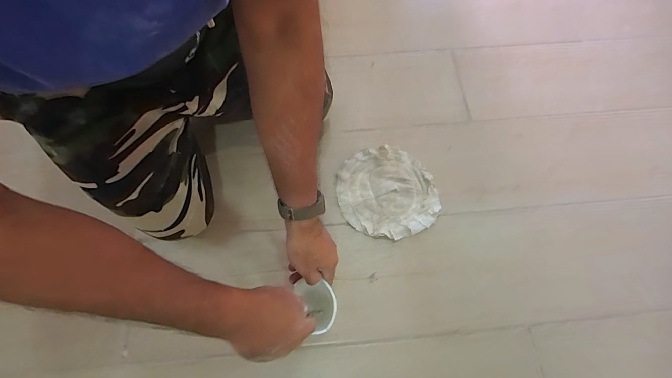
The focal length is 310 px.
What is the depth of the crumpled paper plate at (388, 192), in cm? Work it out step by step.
Endpoints: (336, 193), (438, 193)
Actual size ≈ 19.6 cm
Size in the image = 438 − 336 = 102 px
Depth = focal length × actual size ÷ size in the image = 310 × 19.6 ÷ 102 = 59.6 cm
